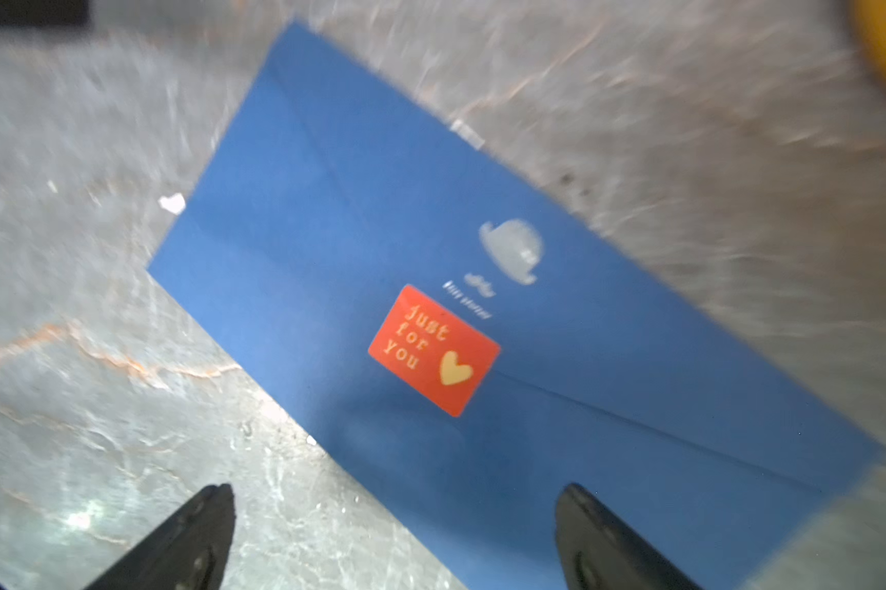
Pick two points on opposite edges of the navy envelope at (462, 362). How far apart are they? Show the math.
True size ≈ 22.1 cm
Endpoints: (205, 172), (750, 574)
Size in the image = sqrt((750 - 205)^2 + (574 - 172)^2) = 677 px
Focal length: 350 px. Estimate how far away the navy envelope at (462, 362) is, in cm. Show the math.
Depth = focal length * true size / size in the image = 350 * 22.1 / 677 = 11.4 cm
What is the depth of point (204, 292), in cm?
13.8
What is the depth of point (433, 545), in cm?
12.0
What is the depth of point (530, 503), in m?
0.113
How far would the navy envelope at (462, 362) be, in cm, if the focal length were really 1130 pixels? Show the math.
Depth = focal length * true size / size in the image = 1130 * 22.1 / 677 = 36.9 cm
